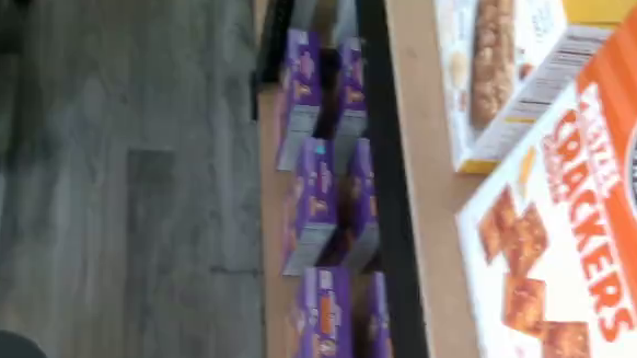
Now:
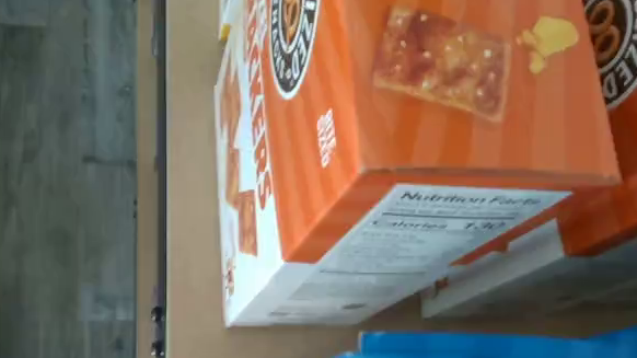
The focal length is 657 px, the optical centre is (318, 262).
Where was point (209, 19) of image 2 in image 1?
[444, 155]
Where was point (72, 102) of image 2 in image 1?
[201, 217]
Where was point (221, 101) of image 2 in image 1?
[485, 231]
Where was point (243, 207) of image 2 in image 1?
[555, 335]
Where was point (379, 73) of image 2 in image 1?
out of view
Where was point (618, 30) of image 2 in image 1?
out of view
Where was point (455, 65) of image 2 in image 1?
out of view
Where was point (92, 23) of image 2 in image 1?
[217, 145]
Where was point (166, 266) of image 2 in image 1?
out of view
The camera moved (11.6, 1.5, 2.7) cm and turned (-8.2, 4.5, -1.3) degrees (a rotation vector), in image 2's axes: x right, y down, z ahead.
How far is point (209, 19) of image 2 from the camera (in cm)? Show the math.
In image 1: (444, 155)
Lens distortion: small
Corrected for the turn = (444, 155) rotated by (8.2, -4.5, 1.3) degrees = (398, 60)
Disparity in x = 398 − 209 = 189 px
Pixels from centre = 398 − 318 = 80 px
Depth = (focal length × move right − pixels from centre × move ahead) / disparity = (657 × 11.6 − 80 × 2.7) / 189 = (7621.2 − 216) / 189 = 7405.2 / 189 = 39.2 cm
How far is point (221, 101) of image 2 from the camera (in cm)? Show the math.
In image 1: (485, 231)
Lens distortion: small
Corrected for the turn = (485, 231) rotated by (8.2, -4.5, 1.3) degrees = (435, 140)
Disparity in x = 435 − 221 = 214 px
Pixels from centre = 435 − 318 = 117 px
Depth = (focal length × move right − pixels from centre × move ahead) / disparity = (657 × 11.6 − 117 × 2.7) / 214 = (7621.2 − 315.9) / 214 = 7305.3 / 214 = 34.1 cm
